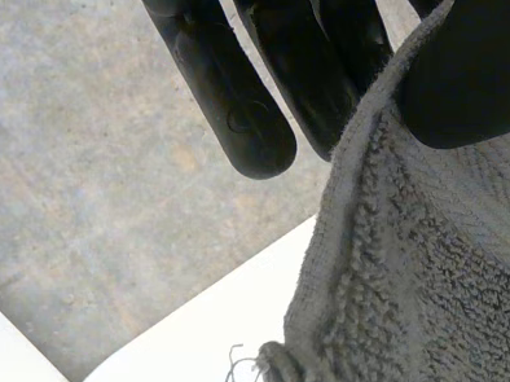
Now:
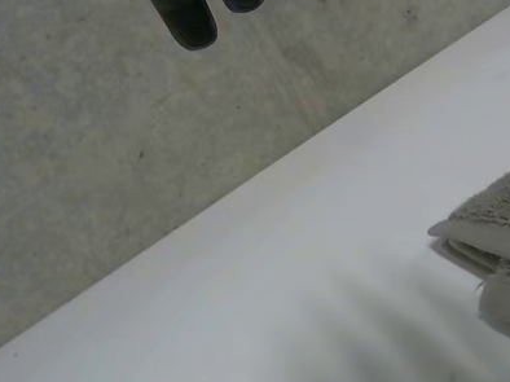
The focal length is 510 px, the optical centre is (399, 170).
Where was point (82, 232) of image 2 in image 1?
[228, 217]
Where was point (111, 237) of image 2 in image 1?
[254, 223]
